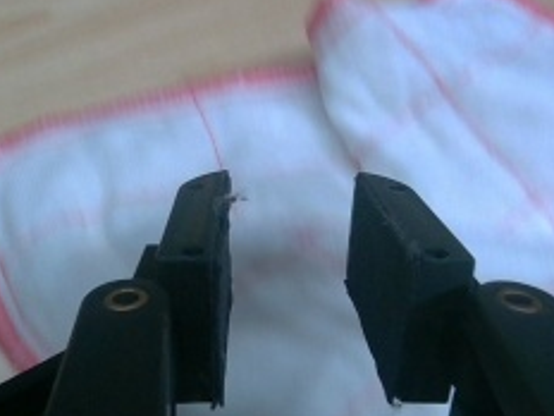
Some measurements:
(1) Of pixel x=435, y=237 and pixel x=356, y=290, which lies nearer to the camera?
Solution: pixel x=435, y=237
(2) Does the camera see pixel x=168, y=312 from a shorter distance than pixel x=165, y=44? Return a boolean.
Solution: True
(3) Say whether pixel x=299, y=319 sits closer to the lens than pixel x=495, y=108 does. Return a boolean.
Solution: True
